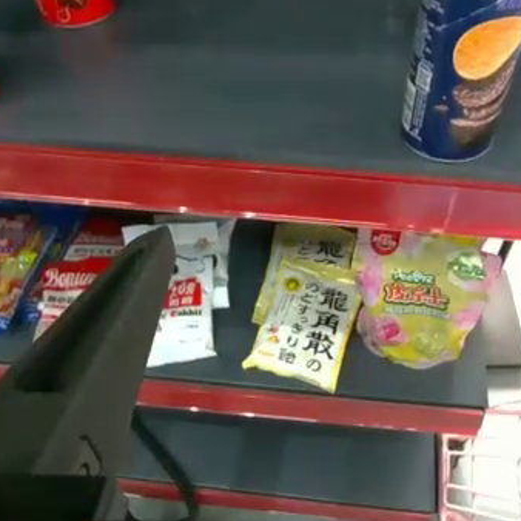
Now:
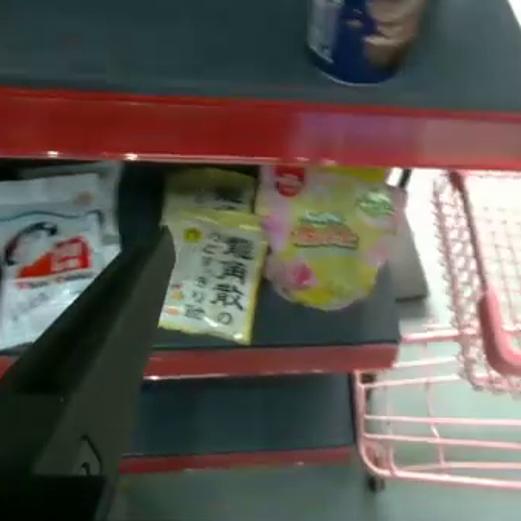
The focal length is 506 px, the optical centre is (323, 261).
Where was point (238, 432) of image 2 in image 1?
[319, 481]
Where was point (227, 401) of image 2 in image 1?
[311, 448]
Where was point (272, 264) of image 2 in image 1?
[363, 317]
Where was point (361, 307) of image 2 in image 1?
[450, 370]
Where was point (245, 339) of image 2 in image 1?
[331, 388]
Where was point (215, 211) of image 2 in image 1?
[315, 264]
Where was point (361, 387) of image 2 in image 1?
[447, 454]
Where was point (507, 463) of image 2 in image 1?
out of view
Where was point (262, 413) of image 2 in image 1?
[344, 466]
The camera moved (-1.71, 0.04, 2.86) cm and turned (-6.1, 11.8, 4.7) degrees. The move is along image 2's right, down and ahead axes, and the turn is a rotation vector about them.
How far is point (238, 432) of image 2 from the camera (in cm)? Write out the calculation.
Match in image 1: (319, 481)
Lens distortion: small
With the camera's turn undone = (319, 481) rotated by (6.1, -11.8, -4.7) degrees = (231, 427)
Disparity in x = 231 - 238 = -7 px, too small to triangulate
Estimated depth ~ 99.0 cm
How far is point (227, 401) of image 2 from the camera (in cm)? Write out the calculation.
Match in image 1: (311, 448)
Lens distortion: small
With the camera's turn undone = (311, 448) rotated by (6.1, -11.8, -4.7) degrees = (220, 397)
Disparity in x = 220 - 227 = -7 px, too small to triangulate
Estimated depth ~ 101.0 cm
